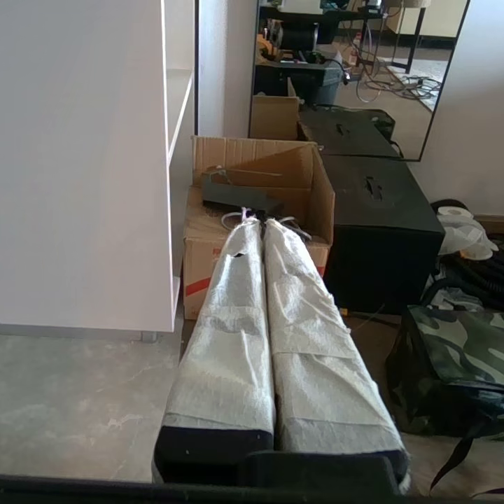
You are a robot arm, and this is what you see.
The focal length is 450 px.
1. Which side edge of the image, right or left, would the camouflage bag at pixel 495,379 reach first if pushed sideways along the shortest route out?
right
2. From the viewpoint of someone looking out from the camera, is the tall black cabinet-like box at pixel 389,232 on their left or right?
right
